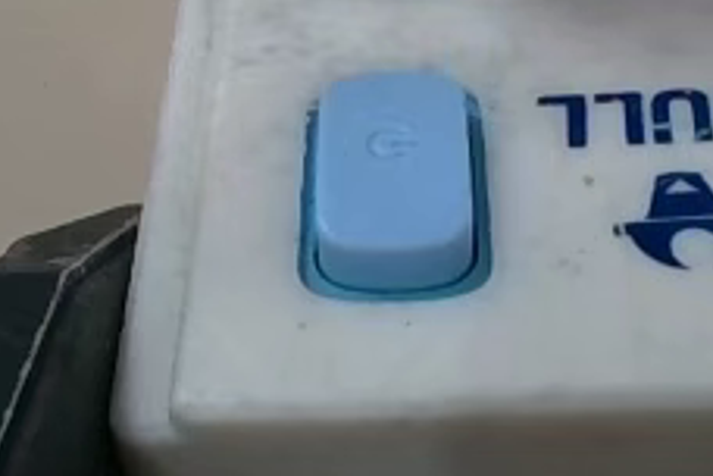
Would turning the camera to the right make the power strip drift toward the edge of the frame? No.
To hold on to the power strip with a single half-width crop, which side should I cut away, left or right? Left.
